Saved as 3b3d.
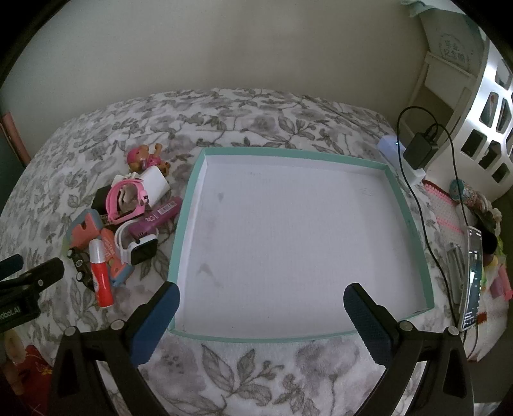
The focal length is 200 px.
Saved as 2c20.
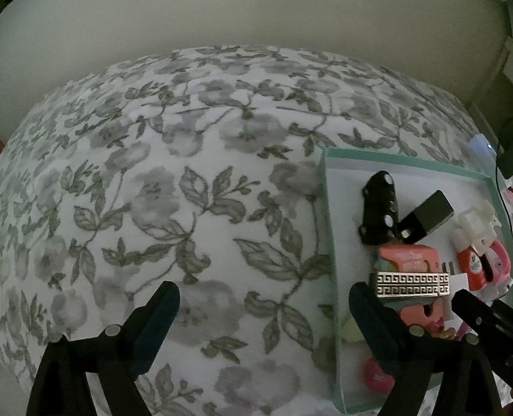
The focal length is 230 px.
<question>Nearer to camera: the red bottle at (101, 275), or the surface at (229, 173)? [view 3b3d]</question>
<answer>red bottle at (101, 275)</answer>
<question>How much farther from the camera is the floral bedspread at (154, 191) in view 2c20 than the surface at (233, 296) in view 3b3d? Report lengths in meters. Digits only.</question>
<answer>0.032</answer>
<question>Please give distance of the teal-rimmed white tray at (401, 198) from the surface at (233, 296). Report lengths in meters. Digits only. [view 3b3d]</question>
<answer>0.266</answer>
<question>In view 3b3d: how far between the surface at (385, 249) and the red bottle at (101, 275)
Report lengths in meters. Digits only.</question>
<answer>0.339</answer>
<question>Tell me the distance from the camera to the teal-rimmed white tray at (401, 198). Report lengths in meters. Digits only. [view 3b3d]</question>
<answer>0.237</answer>
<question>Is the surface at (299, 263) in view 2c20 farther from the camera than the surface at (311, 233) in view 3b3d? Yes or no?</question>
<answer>no</answer>
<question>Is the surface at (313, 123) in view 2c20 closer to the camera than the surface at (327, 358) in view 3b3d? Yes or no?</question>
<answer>no</answer>
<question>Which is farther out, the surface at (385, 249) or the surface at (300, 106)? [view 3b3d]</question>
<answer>surface at (300, 106)</answer>
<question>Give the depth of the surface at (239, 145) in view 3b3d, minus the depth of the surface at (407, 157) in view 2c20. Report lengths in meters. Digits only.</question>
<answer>0.105</answer>
